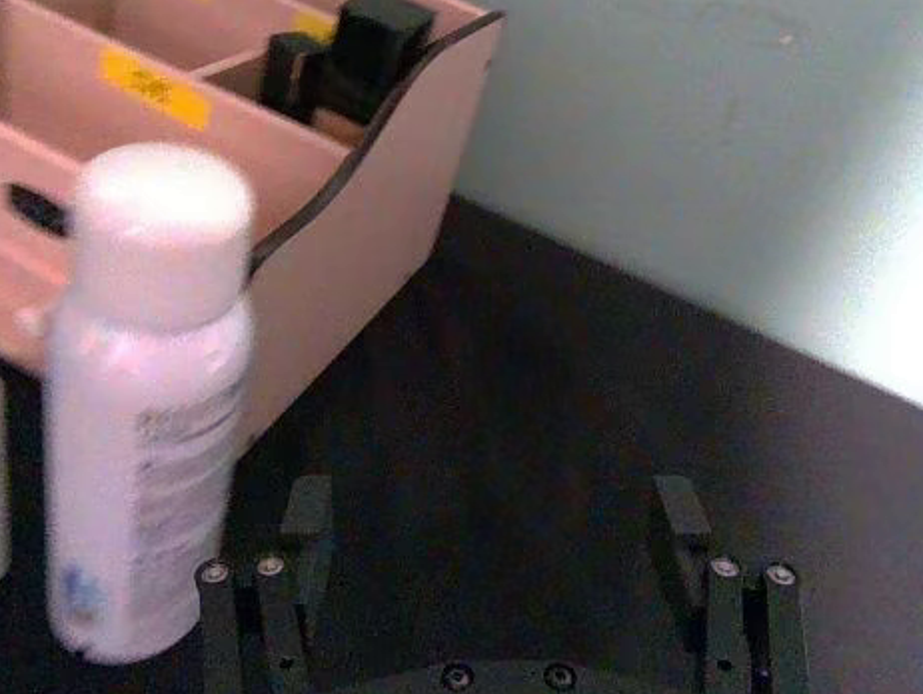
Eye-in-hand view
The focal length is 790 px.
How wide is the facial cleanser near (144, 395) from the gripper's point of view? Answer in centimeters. The facial cleanser near (144, 395): about 4.5 cm.
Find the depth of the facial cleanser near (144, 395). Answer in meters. Roughly 0.164 m.
